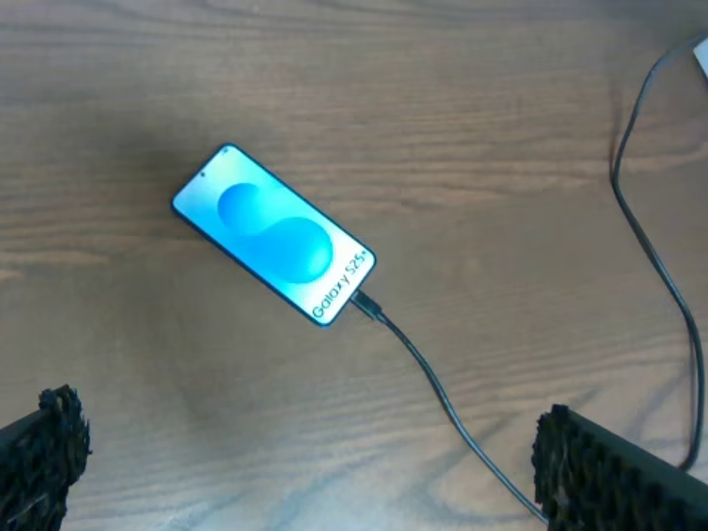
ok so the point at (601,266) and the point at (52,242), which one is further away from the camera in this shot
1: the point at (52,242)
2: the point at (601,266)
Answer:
2
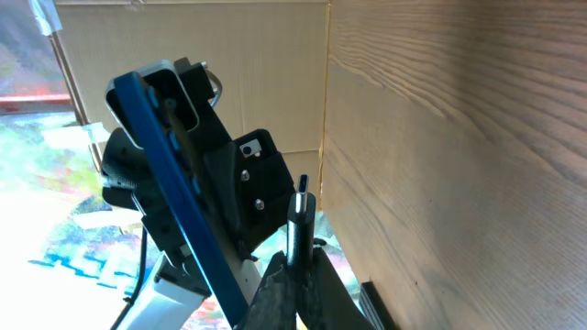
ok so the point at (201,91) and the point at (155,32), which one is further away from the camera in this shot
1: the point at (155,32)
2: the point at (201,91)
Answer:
1
